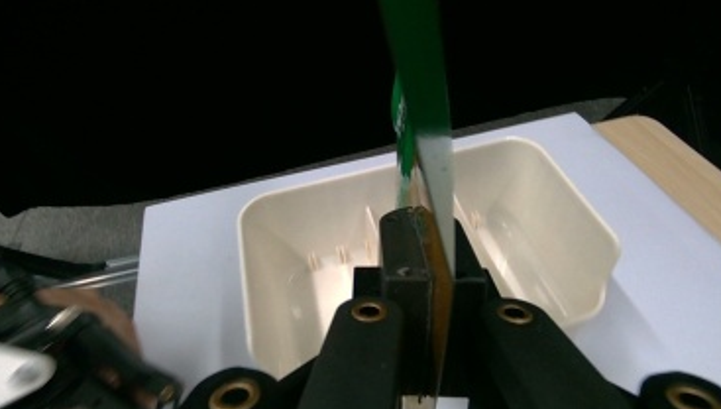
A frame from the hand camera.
I'd like the distance from the camera to the tray @ (564, 219).
=> 31.2cm
By how much does the camera's distance to pixel (246, 278) exceed its distance to pixel (132, 366)?
=> 6.4cm
Need the closer of pixel (107, 197) and pixel (558, 262) to the camera.
=> Pixel (558, 262)
I'd like the distance from the camera to pixel (388, 303).
=> 7.2cm
How far is it from pixel (107, 197) over to the tray @ (564, 219)?
=> 125.1cm
Pixel (305, 195) or pixel (38, 223): which one is farther away from the camera?
=> Pixel (38, 223)
